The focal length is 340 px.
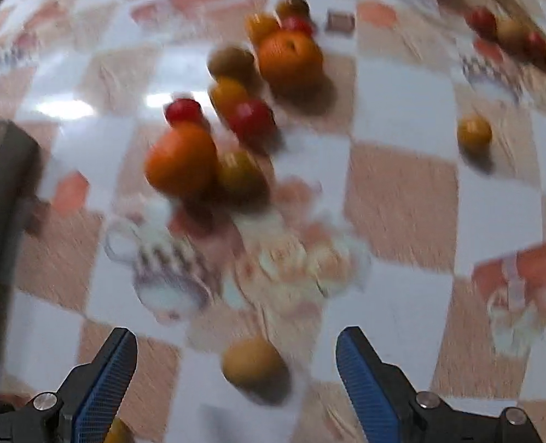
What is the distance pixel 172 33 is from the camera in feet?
0.695

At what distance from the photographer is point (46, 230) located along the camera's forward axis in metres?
0.183

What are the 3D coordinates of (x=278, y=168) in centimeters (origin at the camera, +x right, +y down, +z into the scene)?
(0.3, -2.8, 17.9)

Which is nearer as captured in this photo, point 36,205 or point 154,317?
point 154,317

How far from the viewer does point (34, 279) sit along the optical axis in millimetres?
176

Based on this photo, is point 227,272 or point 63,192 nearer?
point 227,272

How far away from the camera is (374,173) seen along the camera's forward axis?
0.174 meters

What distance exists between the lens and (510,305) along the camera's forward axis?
15.1cm

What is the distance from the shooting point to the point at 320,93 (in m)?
0.188

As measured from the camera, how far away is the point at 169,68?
0.203 meters

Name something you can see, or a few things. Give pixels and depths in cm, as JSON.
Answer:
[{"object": "brown fruit", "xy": [253, 361], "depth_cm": 13.6}]

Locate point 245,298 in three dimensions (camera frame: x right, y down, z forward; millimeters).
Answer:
(-13, 38, 164)

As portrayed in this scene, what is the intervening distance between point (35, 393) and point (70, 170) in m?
0.153

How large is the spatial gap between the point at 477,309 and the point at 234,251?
135 mm

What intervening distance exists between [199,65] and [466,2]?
8.98 inches

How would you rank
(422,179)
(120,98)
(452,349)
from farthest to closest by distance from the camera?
(120,98) → (422,179) → (452,349)

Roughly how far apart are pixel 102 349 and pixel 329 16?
0.778 feet

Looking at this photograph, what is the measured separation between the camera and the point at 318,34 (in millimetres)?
200
